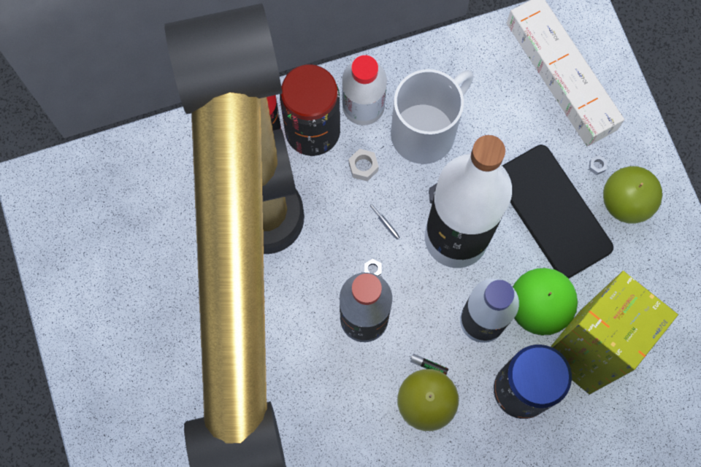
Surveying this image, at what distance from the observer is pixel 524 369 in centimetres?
109.6

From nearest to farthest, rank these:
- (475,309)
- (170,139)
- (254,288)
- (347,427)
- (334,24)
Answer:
(254,288) < (475,309) < (347,427) < (170,139) < (334,24)

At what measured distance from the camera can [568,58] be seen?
1.281 m

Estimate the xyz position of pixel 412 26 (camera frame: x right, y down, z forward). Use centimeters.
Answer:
(12.1, -40.0, 206.0)

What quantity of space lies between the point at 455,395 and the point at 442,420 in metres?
0.031

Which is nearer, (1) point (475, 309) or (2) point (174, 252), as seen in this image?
(1) point (475, 309)

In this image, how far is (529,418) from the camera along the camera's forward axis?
1.198 m

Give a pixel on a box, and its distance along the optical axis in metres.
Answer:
(564, 71), 1.277 metres

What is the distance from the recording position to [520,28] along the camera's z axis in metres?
1.299

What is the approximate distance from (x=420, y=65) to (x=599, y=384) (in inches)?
17.64

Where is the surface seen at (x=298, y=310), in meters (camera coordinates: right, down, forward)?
(-0.061, 0.089, 1.236)

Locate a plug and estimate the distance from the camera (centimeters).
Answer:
(385, 223), 125.7 centimeters

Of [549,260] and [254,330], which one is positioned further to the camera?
[549,260]

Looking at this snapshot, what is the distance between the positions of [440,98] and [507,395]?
0.364 m

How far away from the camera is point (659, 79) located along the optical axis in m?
2.055

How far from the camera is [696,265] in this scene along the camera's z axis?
49.28 inches

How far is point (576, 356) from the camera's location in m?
1.124

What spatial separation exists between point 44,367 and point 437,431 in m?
0.454

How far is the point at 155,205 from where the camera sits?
127.0 centimetres
